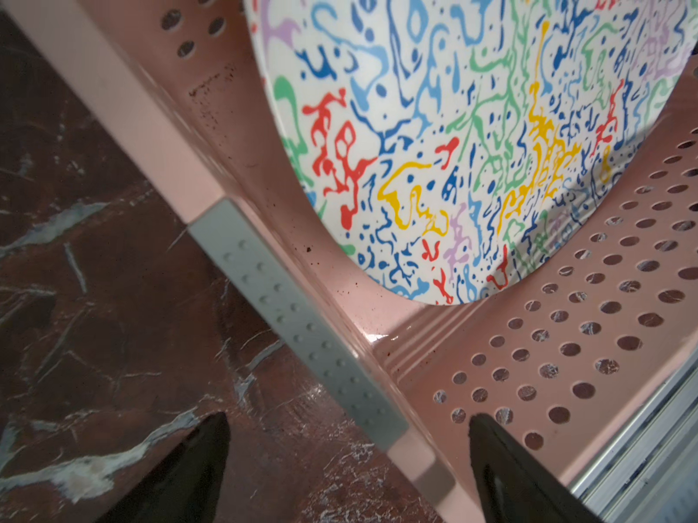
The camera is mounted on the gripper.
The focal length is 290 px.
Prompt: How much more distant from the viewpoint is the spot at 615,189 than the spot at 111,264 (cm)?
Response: 6.7 centimetres

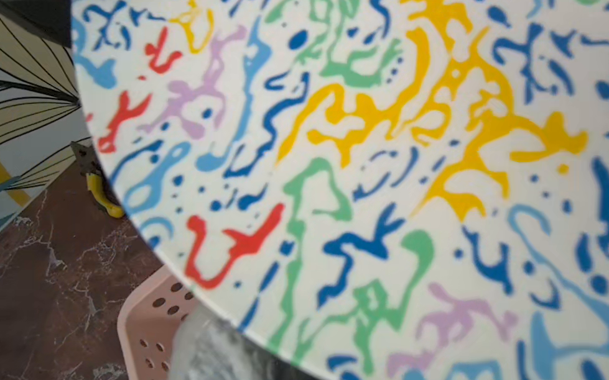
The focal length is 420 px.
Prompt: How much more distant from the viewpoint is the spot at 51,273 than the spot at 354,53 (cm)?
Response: 39.5 centimetres

